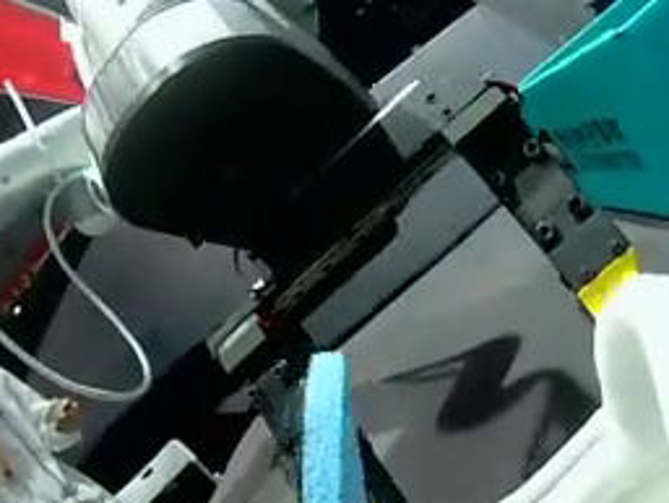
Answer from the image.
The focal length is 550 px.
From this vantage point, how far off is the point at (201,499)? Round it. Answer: Roughly 215 cm.
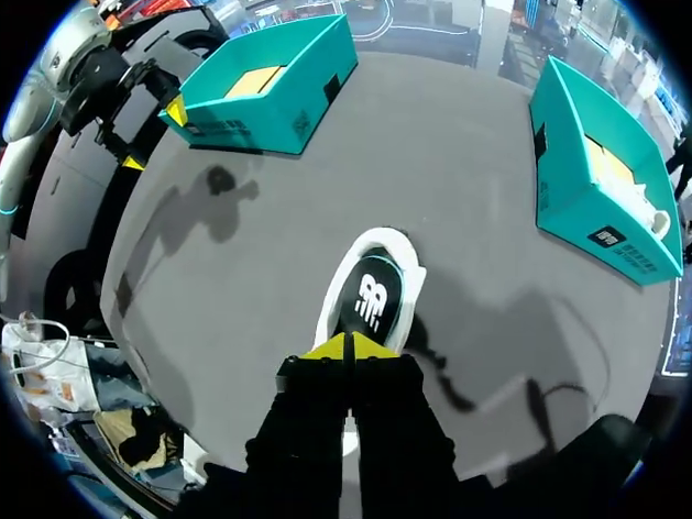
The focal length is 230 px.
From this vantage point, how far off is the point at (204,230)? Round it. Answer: Roughly 38 cm.
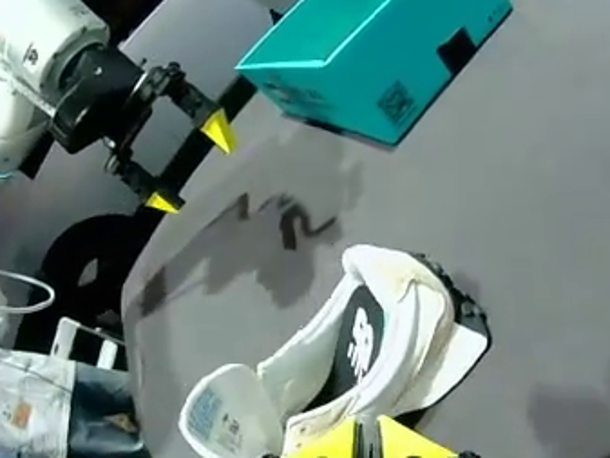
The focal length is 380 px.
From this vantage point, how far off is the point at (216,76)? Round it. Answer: Roughly 244 cm.
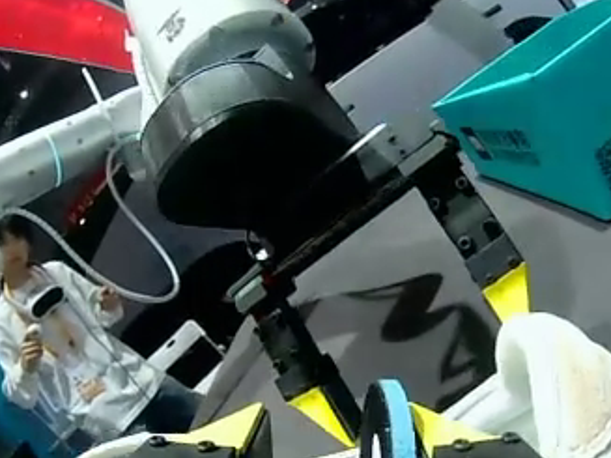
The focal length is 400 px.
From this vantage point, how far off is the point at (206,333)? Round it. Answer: Roughly 237 cm.
